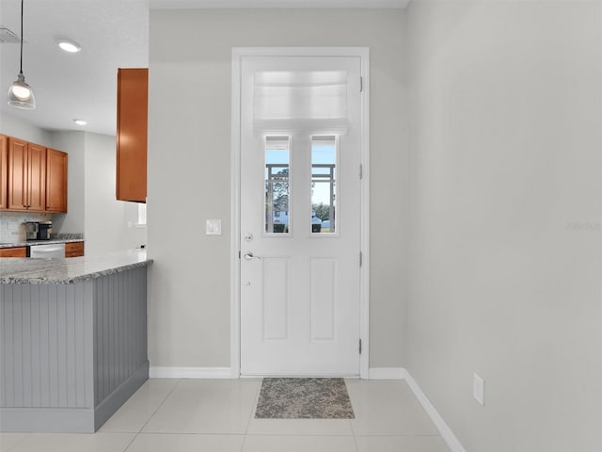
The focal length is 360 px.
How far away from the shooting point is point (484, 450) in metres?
1.53

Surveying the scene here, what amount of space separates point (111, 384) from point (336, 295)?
158 cm

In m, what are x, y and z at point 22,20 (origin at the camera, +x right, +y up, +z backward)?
(-2.17, 1.60, -2.76)

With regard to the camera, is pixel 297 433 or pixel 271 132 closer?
pixel 297 433

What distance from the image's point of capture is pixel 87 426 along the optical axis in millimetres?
1967

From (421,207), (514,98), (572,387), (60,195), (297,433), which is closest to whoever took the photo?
(572,387)

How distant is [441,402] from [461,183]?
3.97 feet

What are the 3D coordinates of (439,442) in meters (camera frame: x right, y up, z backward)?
(0.74, -1.15, -1.89)

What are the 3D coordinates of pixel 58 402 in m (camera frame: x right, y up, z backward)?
(-1.36, -0.99, -1.99)

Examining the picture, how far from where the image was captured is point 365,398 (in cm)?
237

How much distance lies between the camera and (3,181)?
475cm

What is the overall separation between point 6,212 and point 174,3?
177 inches

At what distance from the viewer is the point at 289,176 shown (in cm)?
271

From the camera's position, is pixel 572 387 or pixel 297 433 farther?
pixel 297 433

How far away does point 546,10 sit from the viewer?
116 centimetres

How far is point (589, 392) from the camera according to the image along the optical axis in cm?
98

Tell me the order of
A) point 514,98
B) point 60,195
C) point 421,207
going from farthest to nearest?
1. point 60,195
2. point 421,207
3. point 514,98

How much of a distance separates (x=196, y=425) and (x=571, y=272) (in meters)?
1.99

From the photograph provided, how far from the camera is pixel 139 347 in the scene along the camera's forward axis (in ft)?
8.40

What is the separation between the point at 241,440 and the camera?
1.90 m

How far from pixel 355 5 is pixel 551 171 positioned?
2.13 meters

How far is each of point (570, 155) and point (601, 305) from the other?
0.43m

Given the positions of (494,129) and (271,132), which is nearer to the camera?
(494,129)
